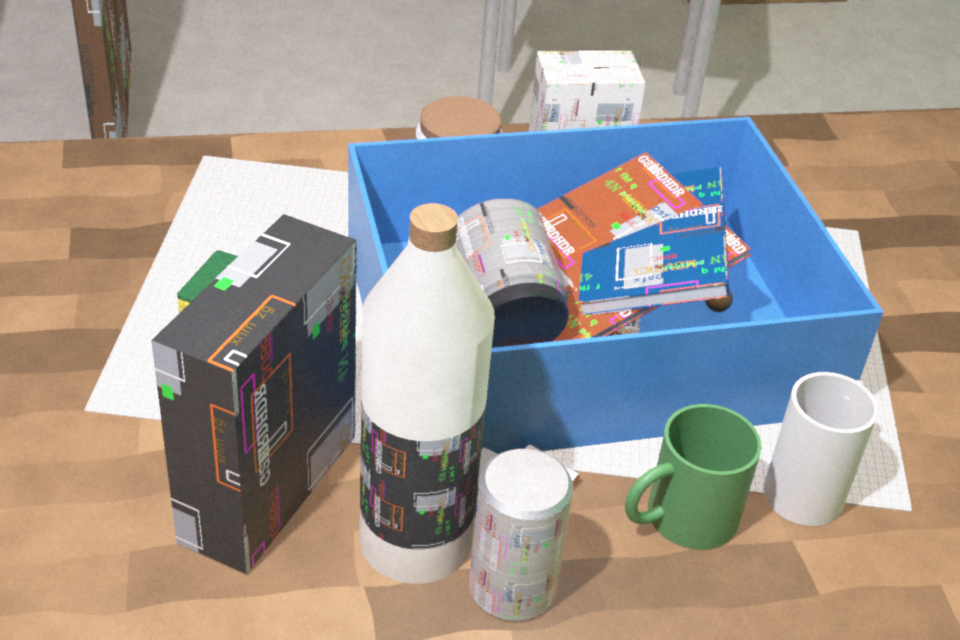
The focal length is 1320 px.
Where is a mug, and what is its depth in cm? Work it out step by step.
Location: (693, 491)
Opposite edges: (668, 539), (732, 411)
Span in pixels = √((732 - 668)² + (539 - 411)²) = 143 px
Actual span ≈ 11.3 cm
Distance from the camera = focal length × actual span / span in pixels = 1320 × 11.3 / 143 = 104.3 cm
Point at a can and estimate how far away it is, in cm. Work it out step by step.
Location: (519, 533)
Opposite edges: (474, 530), (564, 540)
Span in pixels = √((564 - 474)² + (540 - 530)²) = 91 px
Actual span ≈ 6.4 cm
Distance from the camera = focal length × actual span / span in pixels = 1320 × 6.4 / 91 = 92.8 cm
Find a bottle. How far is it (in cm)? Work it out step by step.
Location: (423, 405)
Opposite edges: (361, 393), (486, 394)
Span in pixels = √((486 - 361)² + (394 - 393)²) = 125 px
Actual span ≈ 8.5 cm
Distance from the camera = focal length × actual span / span in pixels = 1320 × 8.5 / 125 = 89.8 cm
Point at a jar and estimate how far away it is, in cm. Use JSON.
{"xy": [514, 270], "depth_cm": 107.5}
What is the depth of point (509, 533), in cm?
91.5
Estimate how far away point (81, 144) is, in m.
1.409
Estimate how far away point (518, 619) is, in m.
0.976
